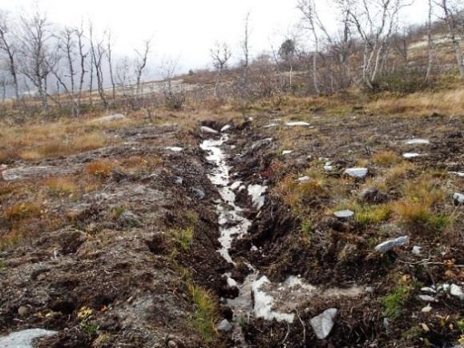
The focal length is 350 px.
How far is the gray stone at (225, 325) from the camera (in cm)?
469.1
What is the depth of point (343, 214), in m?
6.02
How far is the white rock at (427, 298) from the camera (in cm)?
395.7
